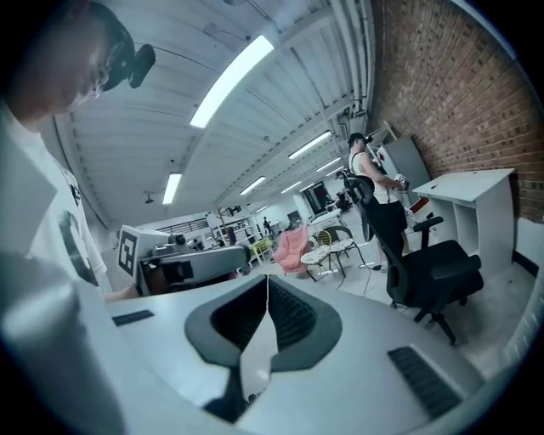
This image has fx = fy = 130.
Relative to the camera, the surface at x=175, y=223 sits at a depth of 372.1 centimetres.
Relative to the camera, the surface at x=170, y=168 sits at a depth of 215.5 centimetres.
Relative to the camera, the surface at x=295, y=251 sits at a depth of 226.1 centimetres.
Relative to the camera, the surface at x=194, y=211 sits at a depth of 384.4 centimetres.
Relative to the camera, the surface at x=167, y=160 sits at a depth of 191.7 centimetres.
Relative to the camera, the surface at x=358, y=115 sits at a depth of 224.2 centimetres.
